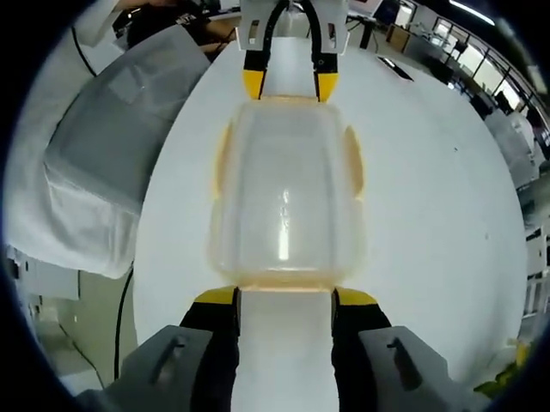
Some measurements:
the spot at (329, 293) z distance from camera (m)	0.168
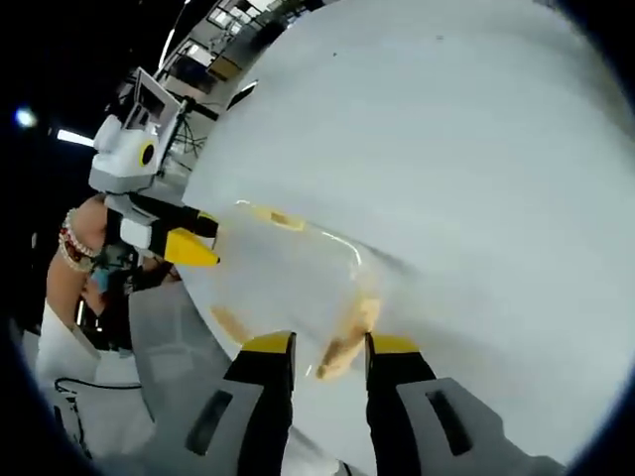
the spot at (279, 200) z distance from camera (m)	0.274
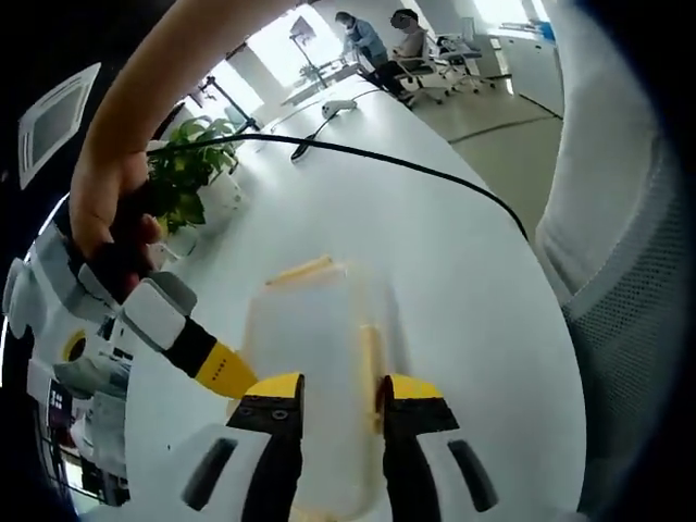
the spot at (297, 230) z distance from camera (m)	0.364
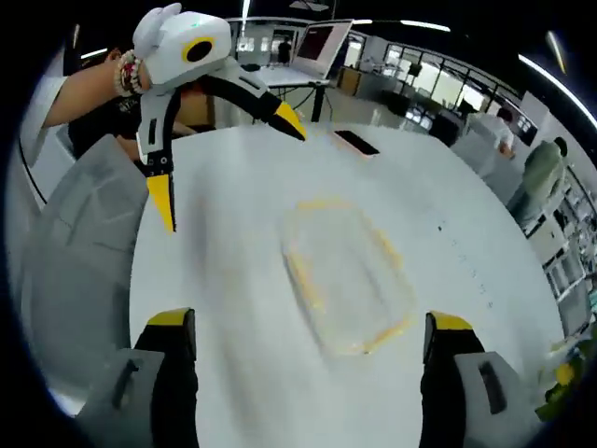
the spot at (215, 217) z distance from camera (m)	0.305
